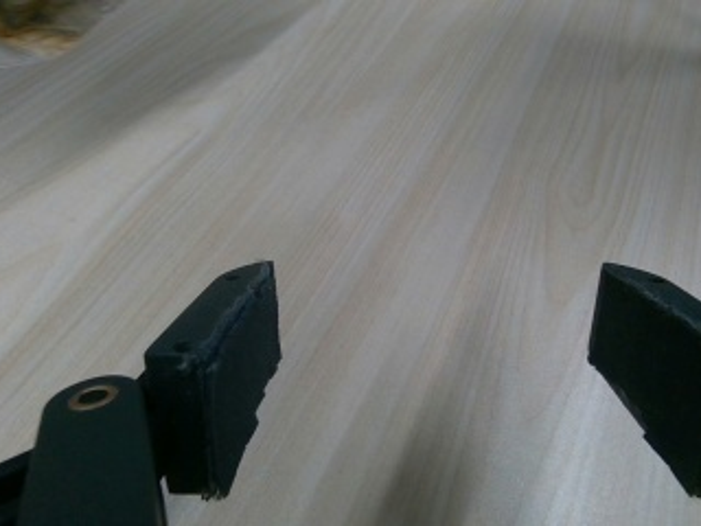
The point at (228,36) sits 251 mm from the camera.
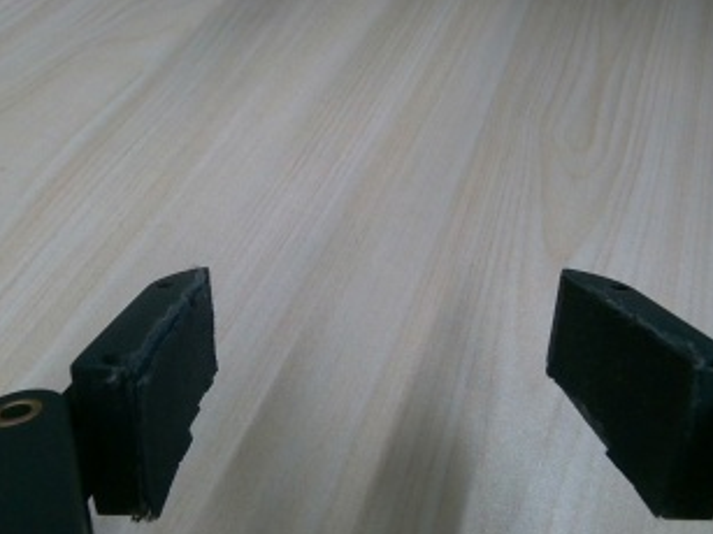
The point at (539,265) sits 157 mm from the camera.
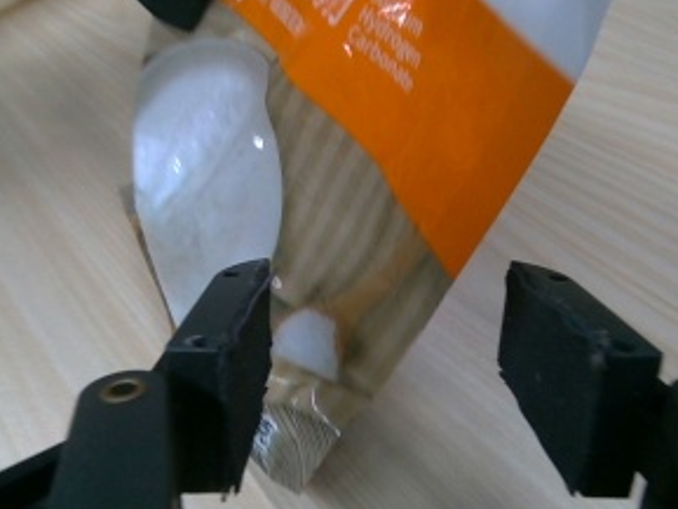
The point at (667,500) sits 64 mm from the camera.
